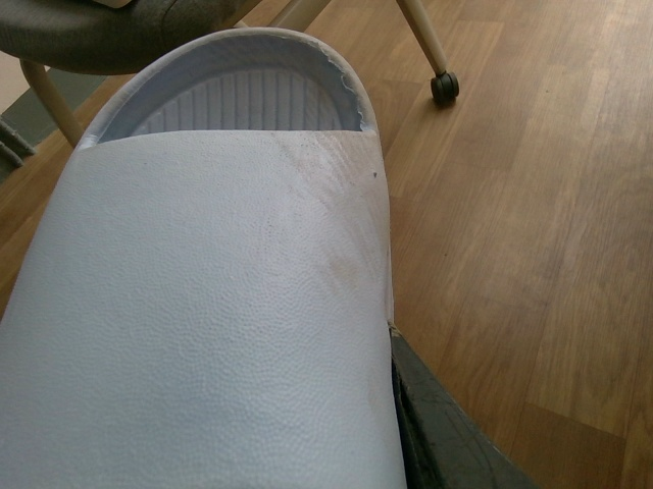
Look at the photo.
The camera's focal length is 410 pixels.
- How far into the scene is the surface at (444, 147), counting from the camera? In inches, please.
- Roughly 28.1 inches.
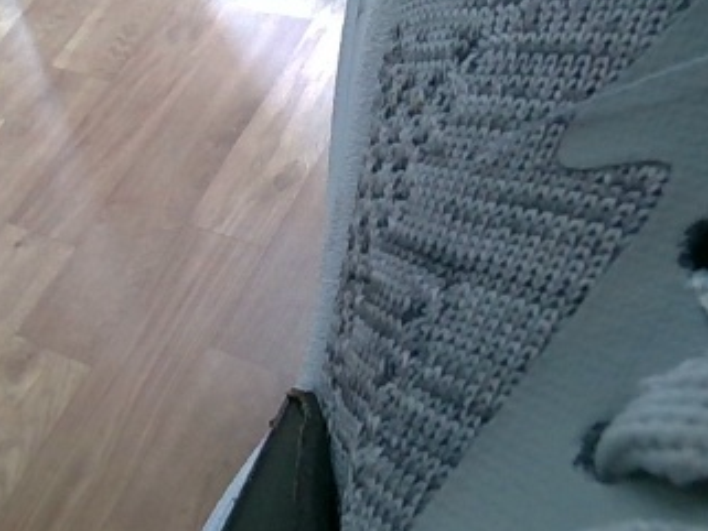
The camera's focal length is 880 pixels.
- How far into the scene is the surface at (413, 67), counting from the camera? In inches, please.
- Roughly 3.5 inches.
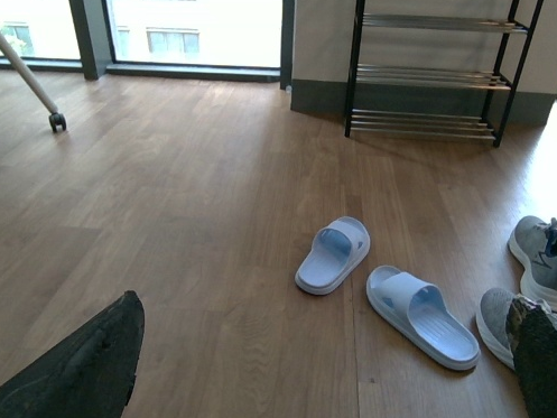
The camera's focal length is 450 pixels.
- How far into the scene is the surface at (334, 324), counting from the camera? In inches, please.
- Roughly 29.2 inches.
